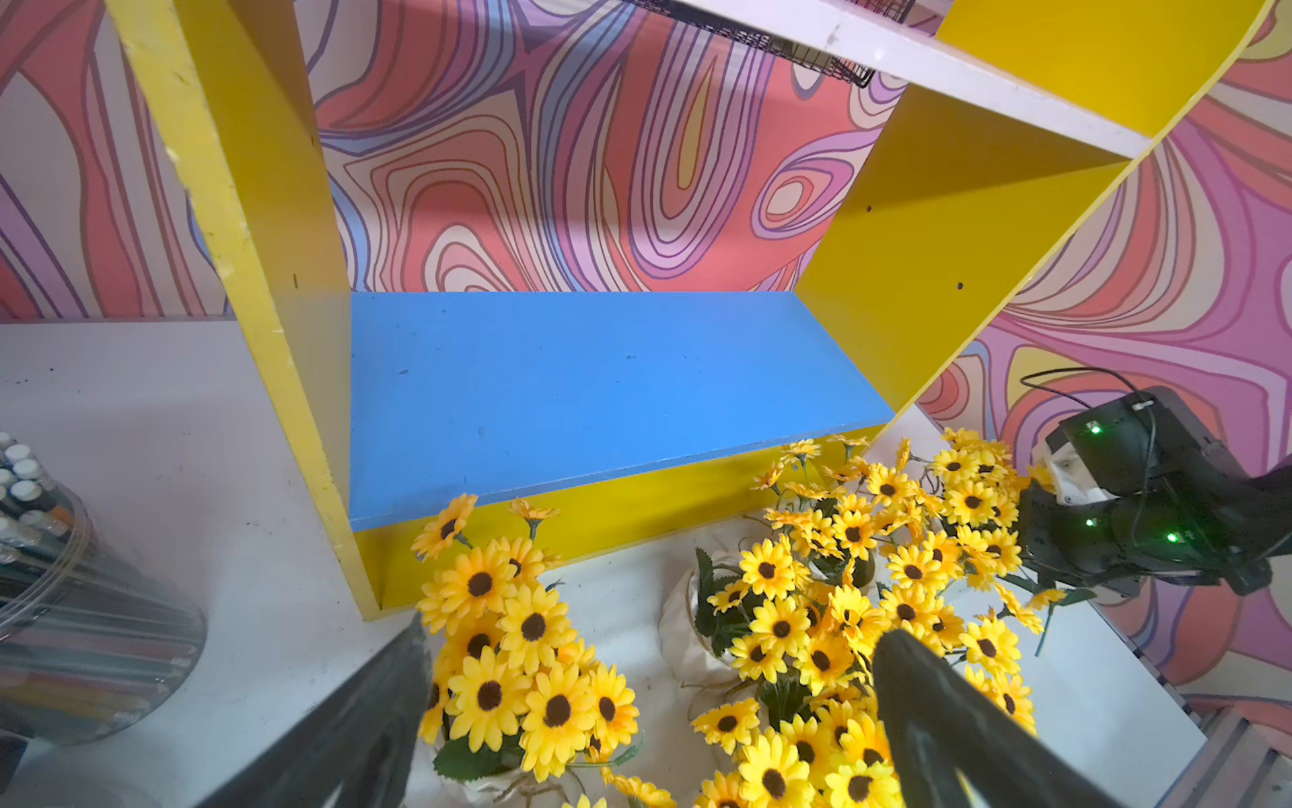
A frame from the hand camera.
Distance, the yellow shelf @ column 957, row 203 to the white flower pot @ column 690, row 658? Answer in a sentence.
My estimate is 43.9 cm.
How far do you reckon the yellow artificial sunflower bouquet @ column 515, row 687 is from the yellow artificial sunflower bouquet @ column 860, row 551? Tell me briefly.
Estimated: 25.6 cm.
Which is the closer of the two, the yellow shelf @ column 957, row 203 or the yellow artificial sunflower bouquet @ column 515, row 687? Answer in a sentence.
The yellow artificial sunflower bouquet is nearer the lens.
